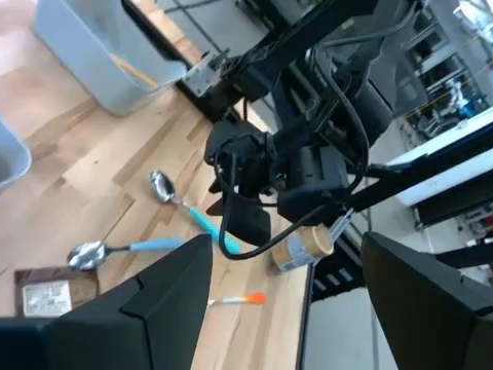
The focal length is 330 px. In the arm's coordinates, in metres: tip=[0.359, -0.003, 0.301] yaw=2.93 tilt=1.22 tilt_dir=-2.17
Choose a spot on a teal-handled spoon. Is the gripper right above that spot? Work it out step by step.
Teal-handled spoon: pixel (163, 188)
Going straight down, the gripper lands: below the picture
Offset right in the picture ≈ 0.093 m
Offset up in the picture ≈ 0.270 m
Picture right, in the arm's axes = (cos(yaw), sin(yaw)) = (cos(2.93), sin(2.93)) = (-0.978, 0.210)
Picture up, in the arm's axes = (-sin(yaw), cos(yaw)) = (-0.210, -0.978)
Move = offset right * picture right + offset up * picture up = 0.093 * (-0.978, 0.210) + 0.270 * (-0.210, -0.978) = (-0.148, -0.245) m
New position = tip + move = (0.359, -0.003) + (-0.148, -0.245) = (0.211, -0.248) m
Distance to move = sqrt((-0.148)^2 + (-0.245)^2) = 0.286 m
Lined up (within 0.02 m)? 0.286 >= 0.02, so no
